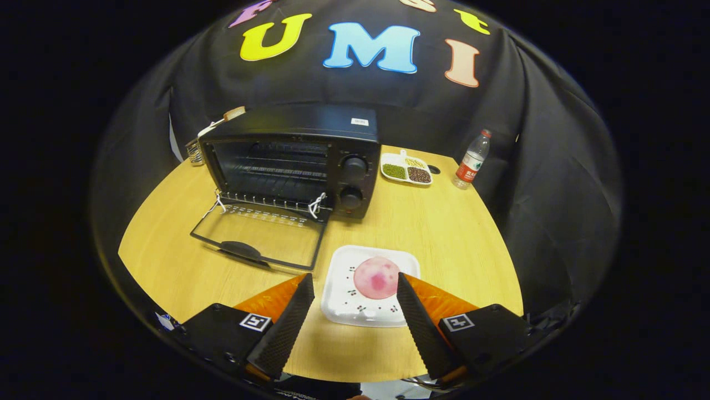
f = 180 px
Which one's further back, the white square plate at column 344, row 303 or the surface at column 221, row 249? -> surface at column 221, row 249
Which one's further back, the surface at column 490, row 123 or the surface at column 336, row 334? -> surface at column 490, row 123
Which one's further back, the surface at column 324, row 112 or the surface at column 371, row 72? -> surface at column 371, row 72
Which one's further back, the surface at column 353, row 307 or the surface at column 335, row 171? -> surface at column 335, row 171
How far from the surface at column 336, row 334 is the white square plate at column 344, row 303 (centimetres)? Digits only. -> 5.7
